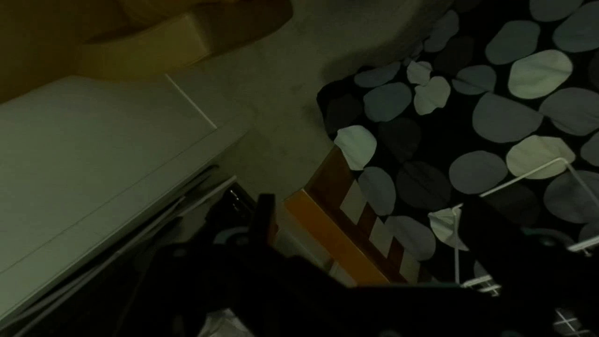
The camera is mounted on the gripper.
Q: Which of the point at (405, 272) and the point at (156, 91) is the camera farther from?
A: point at (156, 91)
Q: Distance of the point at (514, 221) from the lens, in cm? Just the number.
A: 62.4
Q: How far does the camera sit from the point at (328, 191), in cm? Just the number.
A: 66.8
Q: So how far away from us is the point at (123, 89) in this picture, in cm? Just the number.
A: 136.4
